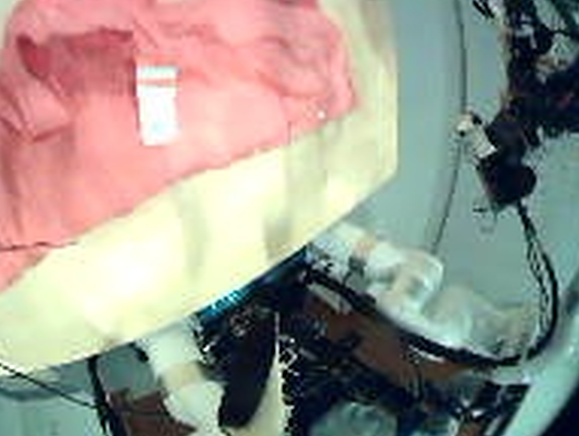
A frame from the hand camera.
camera proximity pixel x=119, y=313 vs pixel x=392, y=92 - pixel x=119, y=313
camera proximity pixel x=137, y=274 vs pixel x=98, y=198 - pixel x=98, y=198
camera proximity pixel x=180, y=280 vs pixel x=350, y=186 - pixel x=180, y=280
pixel x=316, y=158 depth from viewpoint - 0.452 m
pixel x=119, y=313–pixel x=316, y=158 distance - 0.445 m
